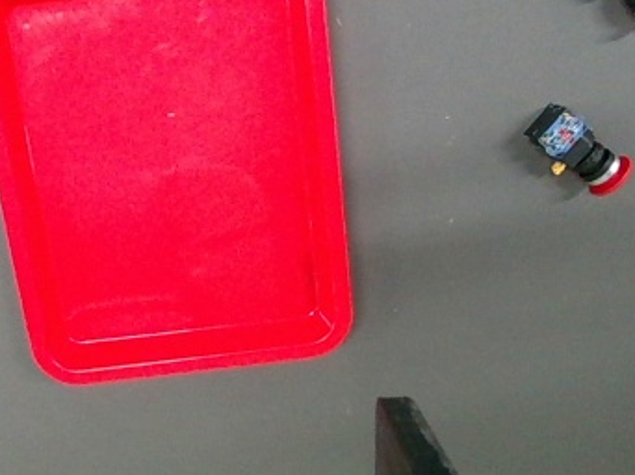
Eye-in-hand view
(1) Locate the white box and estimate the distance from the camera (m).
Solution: not in view
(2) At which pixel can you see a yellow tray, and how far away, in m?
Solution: not in view
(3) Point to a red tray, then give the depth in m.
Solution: x=162, y=156, 0.575 meters
